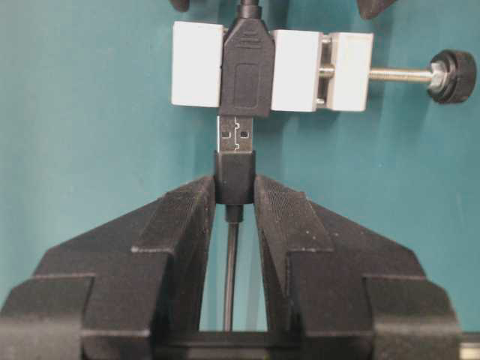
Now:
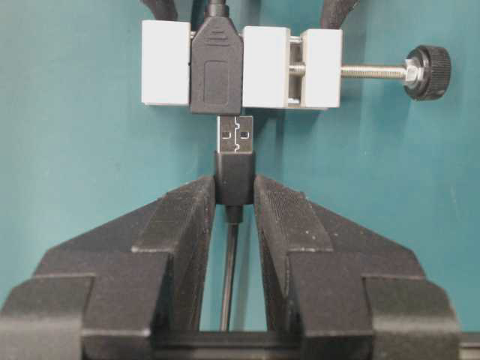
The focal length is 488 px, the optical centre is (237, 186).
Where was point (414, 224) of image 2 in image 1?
[424, 219]
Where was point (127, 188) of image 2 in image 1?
[152, 183]
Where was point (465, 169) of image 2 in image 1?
[477, 168]
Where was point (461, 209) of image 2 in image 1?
[469, 206]
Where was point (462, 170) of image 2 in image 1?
[474, 169]
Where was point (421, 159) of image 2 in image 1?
[437, 158]
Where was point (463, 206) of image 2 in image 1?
[471, 203]
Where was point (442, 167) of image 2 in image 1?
[456, 166]
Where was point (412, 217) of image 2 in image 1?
[423, 213]
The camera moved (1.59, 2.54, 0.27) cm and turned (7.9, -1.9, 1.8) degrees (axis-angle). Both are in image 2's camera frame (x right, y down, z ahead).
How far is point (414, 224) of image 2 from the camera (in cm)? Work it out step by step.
In image 1: (424, 219)
Lens distortion: small
Corrected for the turn = (424, 219) rotated by (-7.9, 1.9, -1.8) degrees = (449, 282)
Shift in y = 282 - 224 = 58 px
Pixels from centre = 282 - 186 = 96 px
Depth = (focal length · move down - pixels from centre · move ahead) / shift = (488 · 2.54 - 96 · 0.27) / 58 = (1239.52 - 25.92) / 58 = 1213.6 / 58 = 20.9 cm
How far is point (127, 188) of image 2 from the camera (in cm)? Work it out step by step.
In image 1: (152, 183)
Lens distortion: small
Corrected for the turn = (152, 183) rotated by (-7.9, 1.9, -1.8) degrees = (169, 253)
Shift in y = 253 - 188 = 65 px
Pixels from centre = 253 - 186 = 67 px
Depth = (focal length · move down - pixels from centre · move ahead) / shift = (488 · 2.54 - 67 · 0.27) / 65 = (1239.52 - 18.09) / 65 = 1221.43 / 65 = 18.8 cm
